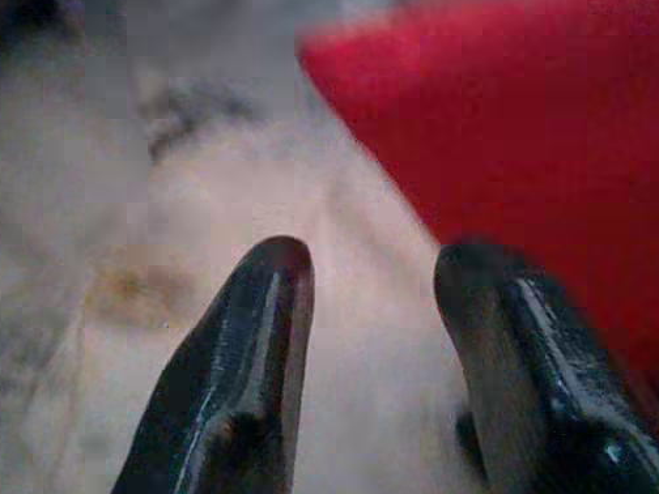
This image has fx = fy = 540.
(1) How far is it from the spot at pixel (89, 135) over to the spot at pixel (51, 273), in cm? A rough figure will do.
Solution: about 23cm
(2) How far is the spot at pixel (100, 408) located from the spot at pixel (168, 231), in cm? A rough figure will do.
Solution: about 26cm
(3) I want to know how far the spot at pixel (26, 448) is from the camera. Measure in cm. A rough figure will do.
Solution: about 73cm
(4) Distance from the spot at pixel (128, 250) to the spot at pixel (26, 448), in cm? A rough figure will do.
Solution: about 30cm
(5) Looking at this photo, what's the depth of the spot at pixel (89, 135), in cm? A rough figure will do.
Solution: about 86cm
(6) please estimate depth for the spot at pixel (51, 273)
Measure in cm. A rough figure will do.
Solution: about 81cm
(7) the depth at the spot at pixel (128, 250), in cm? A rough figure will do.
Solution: about 81cm
